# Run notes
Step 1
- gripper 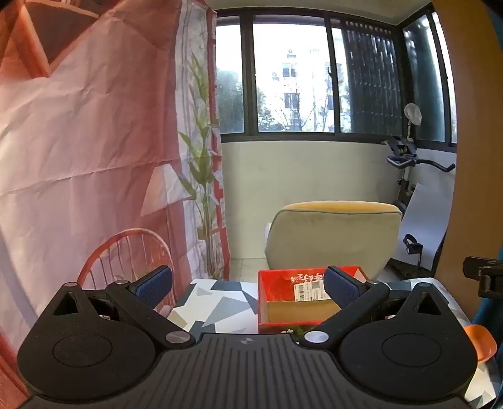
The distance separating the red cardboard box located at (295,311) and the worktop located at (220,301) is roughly 243 mm.
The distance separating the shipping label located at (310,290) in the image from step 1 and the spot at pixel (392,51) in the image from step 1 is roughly 2415 mm.
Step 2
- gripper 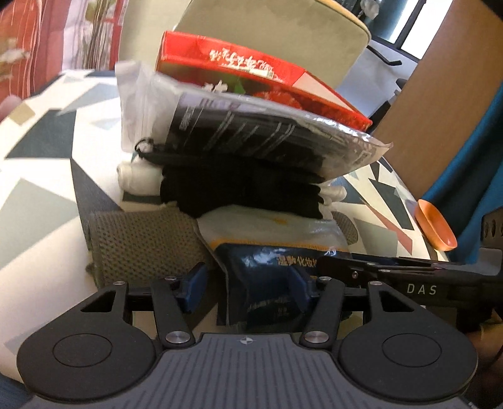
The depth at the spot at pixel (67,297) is 133 mm.
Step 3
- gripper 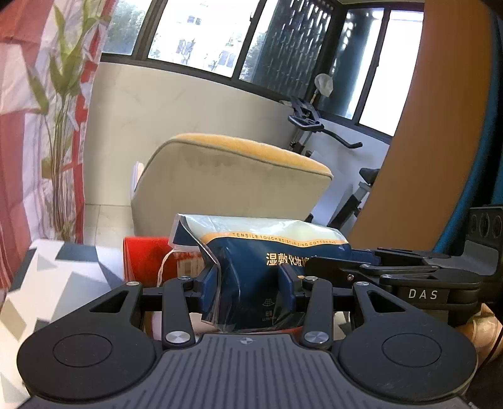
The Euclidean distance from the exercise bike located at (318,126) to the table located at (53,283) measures 1267 mm.
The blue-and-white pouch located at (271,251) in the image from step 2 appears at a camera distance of 171 mm.
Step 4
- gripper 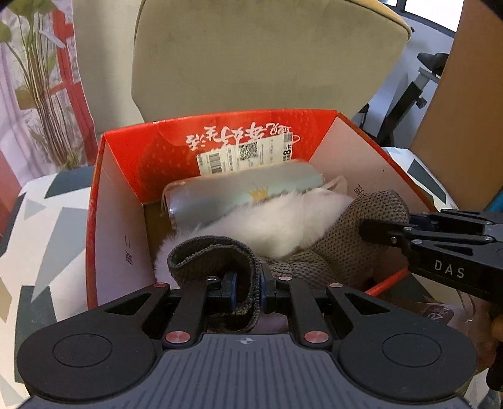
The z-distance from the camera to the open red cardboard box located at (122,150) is 227 mm.
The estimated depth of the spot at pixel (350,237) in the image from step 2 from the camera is 271 mm.
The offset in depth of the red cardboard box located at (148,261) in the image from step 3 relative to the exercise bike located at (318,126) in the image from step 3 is -752 mm.
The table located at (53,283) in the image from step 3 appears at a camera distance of 334 mm.
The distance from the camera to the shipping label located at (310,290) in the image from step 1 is 667 mm.
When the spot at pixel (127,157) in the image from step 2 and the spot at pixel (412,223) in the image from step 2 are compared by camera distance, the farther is the spot at pixel (412,223) in the image from step 2.
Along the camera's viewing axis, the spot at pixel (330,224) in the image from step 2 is 260 mm out.
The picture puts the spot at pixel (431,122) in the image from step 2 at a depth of 528 mm.
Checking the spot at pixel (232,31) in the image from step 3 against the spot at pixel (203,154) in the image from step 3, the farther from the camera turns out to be the spot at pixel (232,31) in the image from step 3.
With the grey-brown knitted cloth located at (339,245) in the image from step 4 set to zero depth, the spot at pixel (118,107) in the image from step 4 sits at 1081 mm.
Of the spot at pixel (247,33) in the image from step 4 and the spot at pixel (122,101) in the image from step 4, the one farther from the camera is the spot at pixel (122,101) in the image from step 4.
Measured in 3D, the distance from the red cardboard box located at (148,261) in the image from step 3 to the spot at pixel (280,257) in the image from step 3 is 326 mm.
